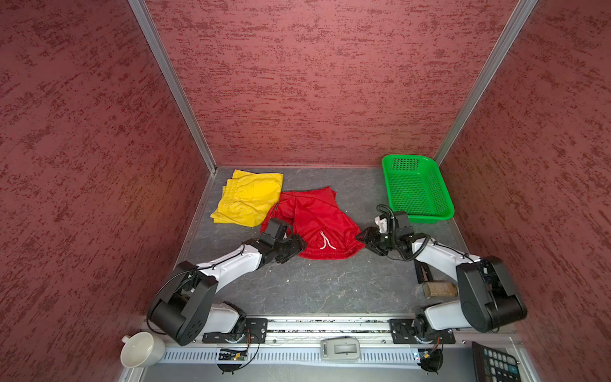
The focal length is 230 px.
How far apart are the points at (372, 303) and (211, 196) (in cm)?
87.7
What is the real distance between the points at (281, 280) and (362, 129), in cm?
75.0
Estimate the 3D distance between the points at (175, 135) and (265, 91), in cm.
41.4
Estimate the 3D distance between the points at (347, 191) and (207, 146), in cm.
74.1
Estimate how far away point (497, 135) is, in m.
0.846
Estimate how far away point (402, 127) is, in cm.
107.7
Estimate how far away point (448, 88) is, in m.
0.938
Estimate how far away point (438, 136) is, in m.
1.125
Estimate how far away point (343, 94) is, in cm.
94.9
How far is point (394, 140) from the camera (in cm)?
113.4
